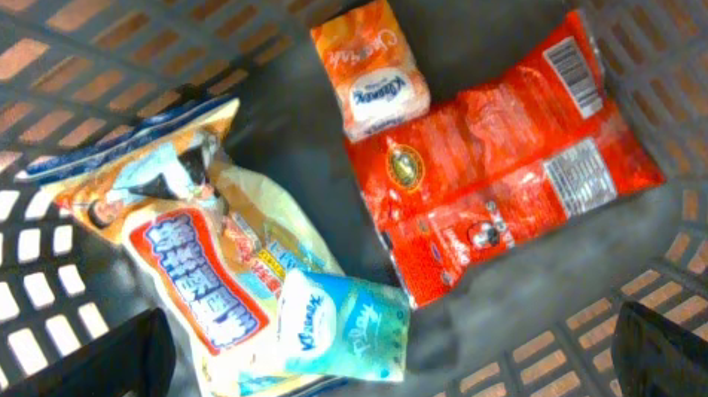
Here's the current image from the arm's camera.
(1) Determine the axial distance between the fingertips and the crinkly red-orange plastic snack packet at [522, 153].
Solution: Around 18.1 centimeters.
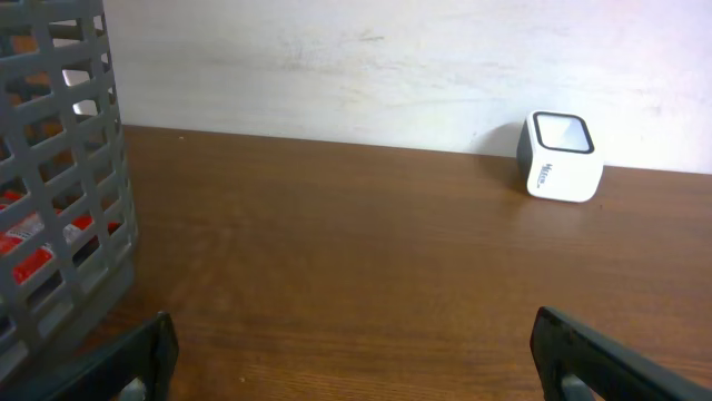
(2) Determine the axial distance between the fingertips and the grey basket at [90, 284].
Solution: Around 12.7 centimeters.
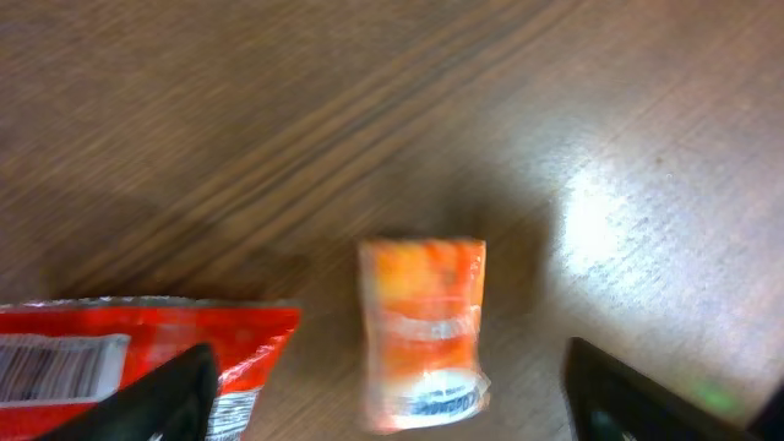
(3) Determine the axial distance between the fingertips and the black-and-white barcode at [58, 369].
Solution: Around 1.3 centimeters.
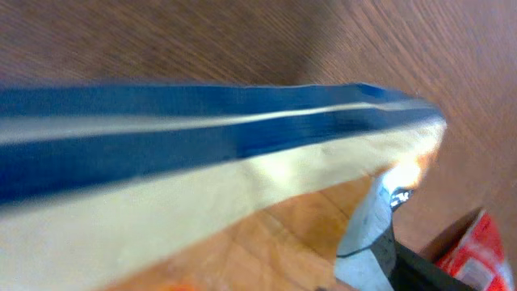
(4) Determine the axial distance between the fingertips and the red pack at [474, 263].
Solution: Around 10.9 centimeters.
